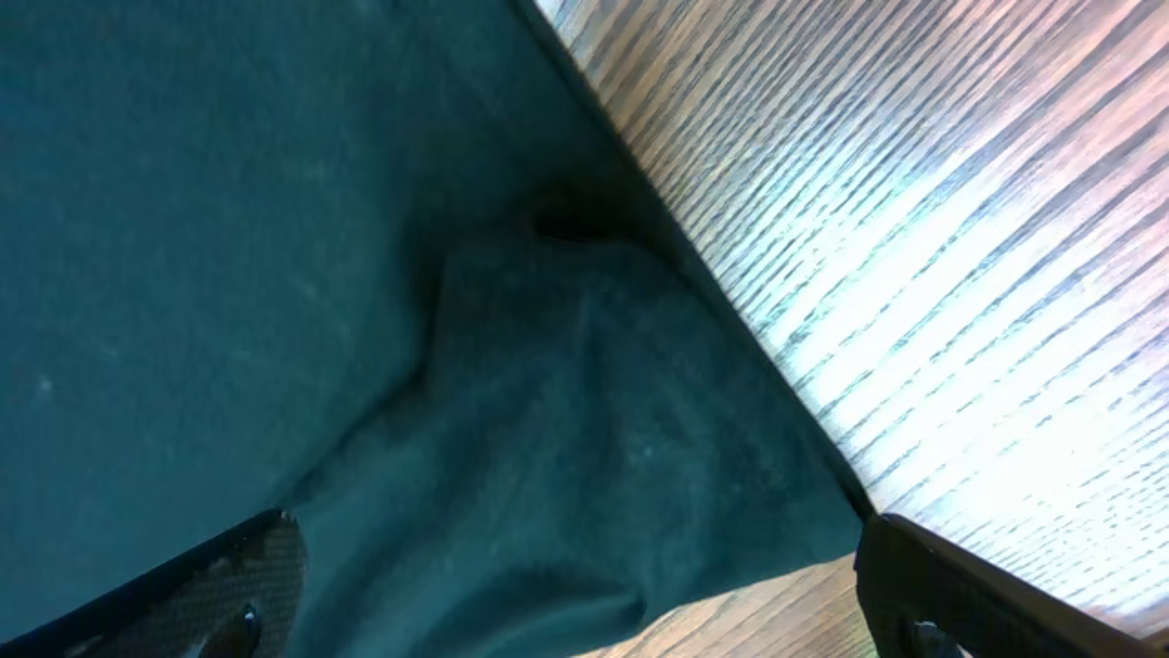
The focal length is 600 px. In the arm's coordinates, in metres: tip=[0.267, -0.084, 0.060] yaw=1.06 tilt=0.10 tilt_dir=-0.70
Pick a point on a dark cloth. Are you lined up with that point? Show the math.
Dark cloth: pixel (274, 154)
Going straight down, the gripper lands at: (585, 332)
Error right in the image: about -0.072 m
Error up in the image: about 0.045 m
Image right, in the arm's axes = (cos(yaw), sin(yaw)) = (cos(1.06), sin(1.06)) = (0.489, 0.872)
Image up, in the arm's axes = (-sin(yaw), cos(yaw)) = (-0.872, 0.489)
Move = error right * image right + error up * image up = -0.072 * (0.489, 0.872) + 0.045 * (-0.872, 0.489) = (-0.074, -0.041) m
Target = tip + move = (0.267, -0.084) + (-0.074, -0.041) = (0.193, -0.125) m
Distance to move = sqrt((-0.074)^2 + (-0.041)^2) = 0.085 m
Lined up (within 0.02 m)? 0.085 >= 0.02, so no
